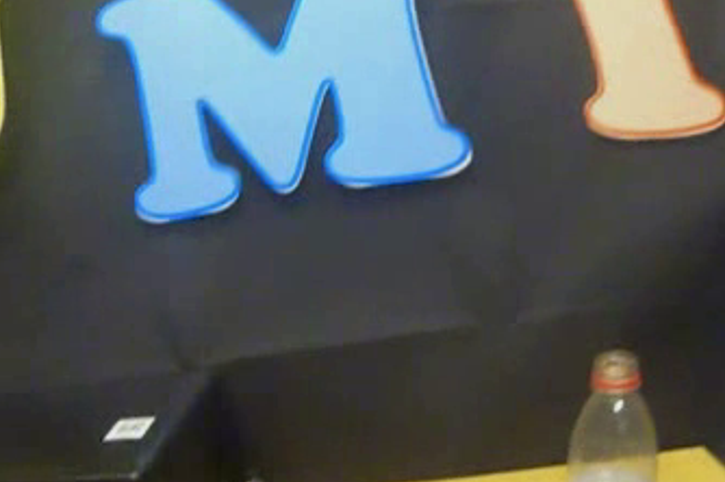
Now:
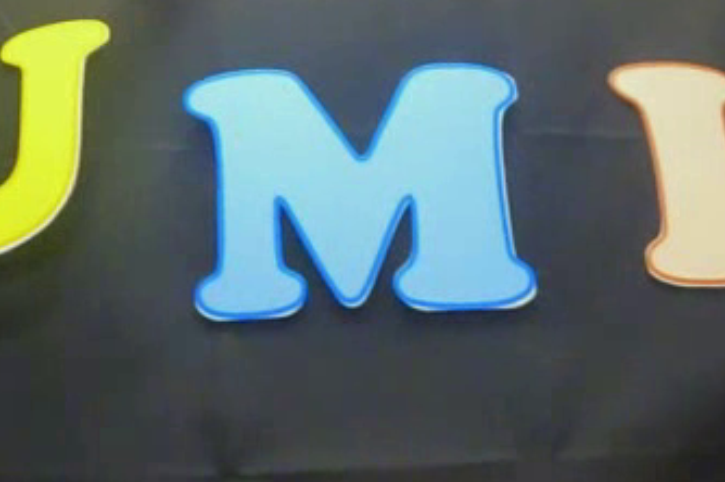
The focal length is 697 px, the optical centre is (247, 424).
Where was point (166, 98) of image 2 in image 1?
[79, 25]
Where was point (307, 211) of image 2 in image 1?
[229, 108]
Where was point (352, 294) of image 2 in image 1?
[285, 180]
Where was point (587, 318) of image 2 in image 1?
[530, 179]
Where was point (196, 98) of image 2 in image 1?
[108, 20]
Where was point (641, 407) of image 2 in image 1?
[598, 269]
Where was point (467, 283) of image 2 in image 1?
[400, 156]
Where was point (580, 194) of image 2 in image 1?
[507, 58]
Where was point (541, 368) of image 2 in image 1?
[488, 232]
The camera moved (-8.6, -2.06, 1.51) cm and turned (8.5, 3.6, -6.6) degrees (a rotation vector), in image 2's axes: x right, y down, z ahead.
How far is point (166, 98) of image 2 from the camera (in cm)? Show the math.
Same point in image 1: (79, 25)
Lens distortion: too large to triangulate
Estimated depth ≈ 66.6 cm
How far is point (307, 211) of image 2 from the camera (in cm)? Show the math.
Same point in image 1: (229, 108)
Lens distortion: too large to triangulate
Estimated depth ≈ 66.3 cm
